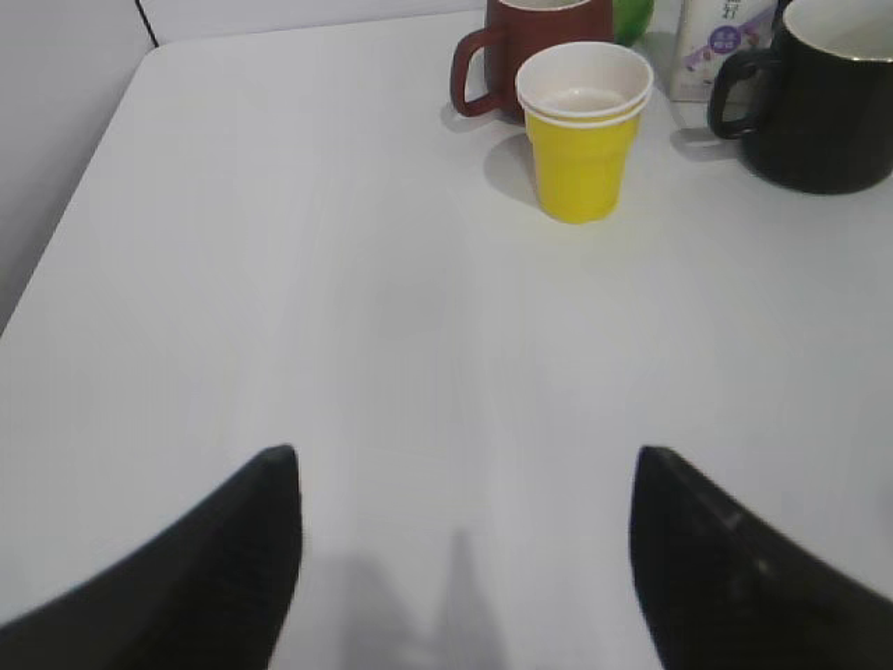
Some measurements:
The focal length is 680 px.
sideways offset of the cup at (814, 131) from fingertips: 19.8 cm right
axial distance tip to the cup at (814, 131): 29.5 cm
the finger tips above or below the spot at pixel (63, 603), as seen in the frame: above
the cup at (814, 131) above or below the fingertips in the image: above
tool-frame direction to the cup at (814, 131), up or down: up
